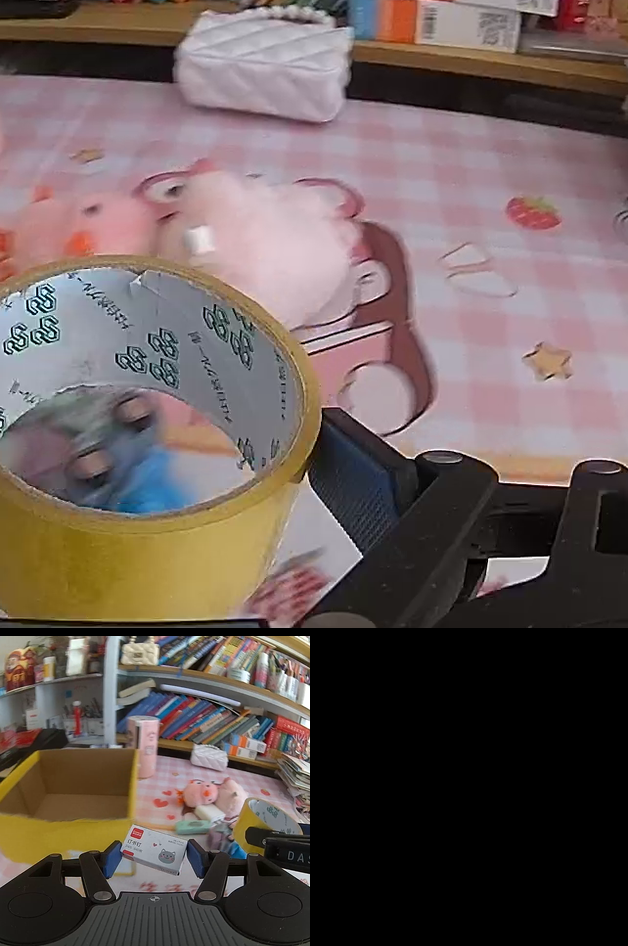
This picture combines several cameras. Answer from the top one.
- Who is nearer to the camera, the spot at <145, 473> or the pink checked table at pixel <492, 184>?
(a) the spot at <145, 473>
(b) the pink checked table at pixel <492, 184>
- a
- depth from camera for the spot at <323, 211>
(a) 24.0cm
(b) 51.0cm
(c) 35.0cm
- c
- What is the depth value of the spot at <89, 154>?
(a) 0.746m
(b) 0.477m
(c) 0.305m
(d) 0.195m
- b
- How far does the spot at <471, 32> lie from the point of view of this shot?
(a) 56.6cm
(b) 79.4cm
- a
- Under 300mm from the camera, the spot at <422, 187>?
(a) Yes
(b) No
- b
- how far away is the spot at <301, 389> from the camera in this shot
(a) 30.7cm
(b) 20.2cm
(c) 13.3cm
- c
